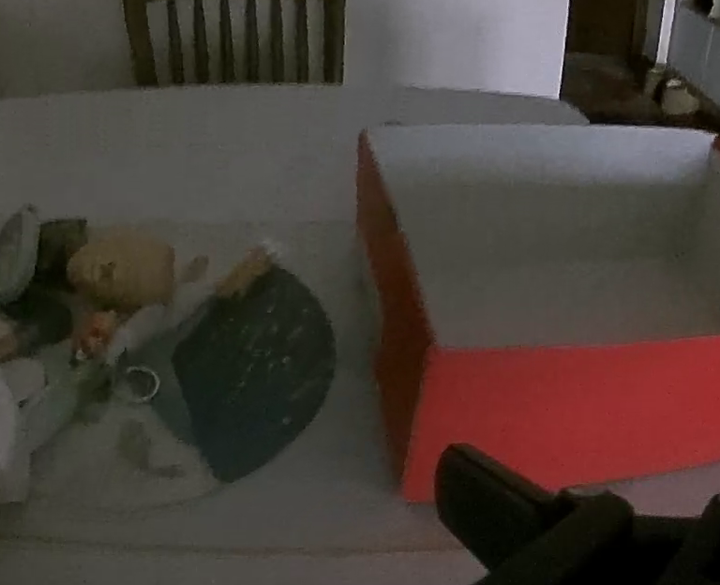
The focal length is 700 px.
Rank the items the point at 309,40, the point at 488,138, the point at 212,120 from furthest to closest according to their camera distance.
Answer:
the point at 309,40, the point at 212,120, the point at 488,138

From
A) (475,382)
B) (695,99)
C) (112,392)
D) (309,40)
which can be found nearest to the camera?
(475,382)

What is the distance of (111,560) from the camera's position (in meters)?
0.311

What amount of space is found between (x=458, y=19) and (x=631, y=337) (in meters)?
1.138

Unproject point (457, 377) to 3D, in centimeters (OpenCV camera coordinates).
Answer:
(4.2, 3.5, 29.2)

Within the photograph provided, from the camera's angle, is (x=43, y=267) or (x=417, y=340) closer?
(x=417, y=340)

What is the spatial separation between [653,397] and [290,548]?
7.52 inches

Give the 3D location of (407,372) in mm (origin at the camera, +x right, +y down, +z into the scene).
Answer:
(23, 38, 333)

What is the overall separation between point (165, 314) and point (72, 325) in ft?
0.211

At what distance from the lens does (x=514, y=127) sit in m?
0.458

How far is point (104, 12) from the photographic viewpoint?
131.7cm

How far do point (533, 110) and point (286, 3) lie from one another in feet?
2.541

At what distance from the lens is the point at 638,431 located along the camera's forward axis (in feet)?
1.092

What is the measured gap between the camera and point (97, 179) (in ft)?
1.983

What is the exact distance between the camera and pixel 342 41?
1312 mm

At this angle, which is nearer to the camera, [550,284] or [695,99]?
[550,284]

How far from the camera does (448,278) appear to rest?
497 millimetres

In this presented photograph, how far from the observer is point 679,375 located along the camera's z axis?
1.009ft

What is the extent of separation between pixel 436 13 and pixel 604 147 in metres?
1.051

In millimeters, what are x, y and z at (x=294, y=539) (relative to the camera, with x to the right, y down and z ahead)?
(-29, 122, 330)

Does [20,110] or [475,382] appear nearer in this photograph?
[475,382]

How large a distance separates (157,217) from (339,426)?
0.262 meters

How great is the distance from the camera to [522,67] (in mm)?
1497
